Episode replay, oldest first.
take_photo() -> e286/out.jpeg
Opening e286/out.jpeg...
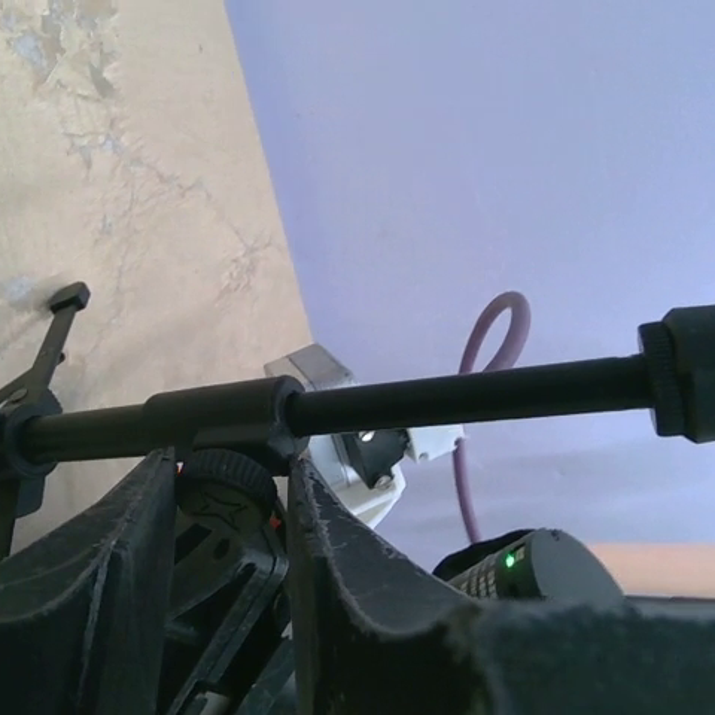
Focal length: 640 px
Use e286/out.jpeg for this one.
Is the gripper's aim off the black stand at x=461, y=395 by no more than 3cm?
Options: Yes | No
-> No
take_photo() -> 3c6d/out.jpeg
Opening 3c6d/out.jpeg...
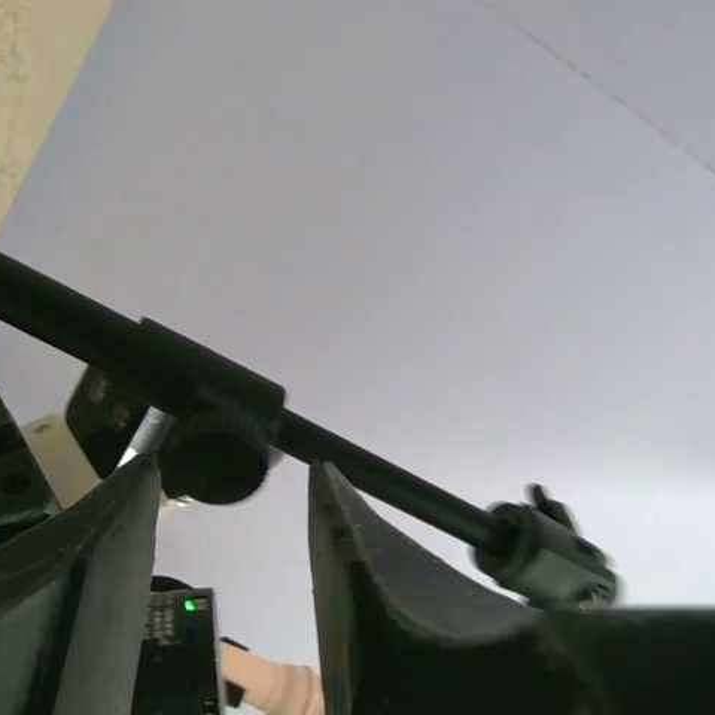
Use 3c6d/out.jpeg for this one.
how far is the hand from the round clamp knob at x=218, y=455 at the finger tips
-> 1.2cm
